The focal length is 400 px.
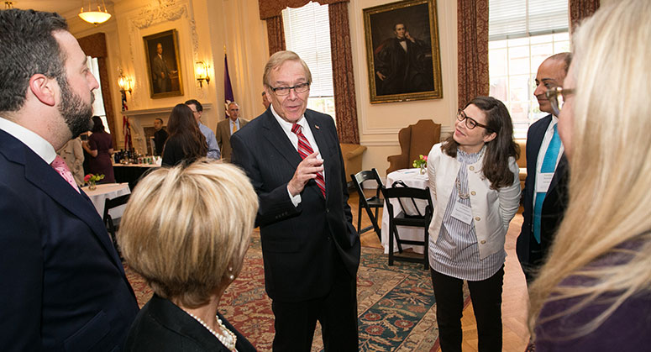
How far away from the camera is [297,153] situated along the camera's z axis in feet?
6.36

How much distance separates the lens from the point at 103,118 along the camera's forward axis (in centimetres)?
1291

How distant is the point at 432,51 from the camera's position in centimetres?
716

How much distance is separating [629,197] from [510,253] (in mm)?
4289

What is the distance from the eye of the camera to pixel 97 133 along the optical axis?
6.74 m

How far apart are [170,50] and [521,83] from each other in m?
8.08

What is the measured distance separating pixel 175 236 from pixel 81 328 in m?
0.49

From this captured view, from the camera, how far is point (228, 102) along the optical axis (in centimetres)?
818

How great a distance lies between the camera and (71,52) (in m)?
1.18

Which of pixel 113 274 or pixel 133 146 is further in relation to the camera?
pixel 133 146

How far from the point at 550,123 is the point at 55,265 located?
6.92 feet

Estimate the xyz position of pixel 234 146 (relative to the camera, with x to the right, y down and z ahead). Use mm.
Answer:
(-439, -142, 1933)

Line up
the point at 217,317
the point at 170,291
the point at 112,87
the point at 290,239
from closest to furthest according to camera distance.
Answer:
1. the point at 170,291
2. the point at 217,317
3. the point at 290,239
4. the point at 112,87

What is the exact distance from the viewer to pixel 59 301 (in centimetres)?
104

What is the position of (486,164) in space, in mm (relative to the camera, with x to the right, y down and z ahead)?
(826, -60, 2043)

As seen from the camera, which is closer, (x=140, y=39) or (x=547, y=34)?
(x=547, y=34)

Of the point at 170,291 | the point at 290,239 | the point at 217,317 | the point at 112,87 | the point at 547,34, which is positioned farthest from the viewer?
the point at 112,87

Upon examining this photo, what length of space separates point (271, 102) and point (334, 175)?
483 mm

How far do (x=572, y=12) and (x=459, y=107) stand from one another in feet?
6.94

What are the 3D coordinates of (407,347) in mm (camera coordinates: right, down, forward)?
(577, 1200, 2795)

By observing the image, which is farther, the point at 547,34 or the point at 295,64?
the point at 547,34

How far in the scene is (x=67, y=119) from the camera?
1.18m

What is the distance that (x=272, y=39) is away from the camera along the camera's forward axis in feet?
29.5
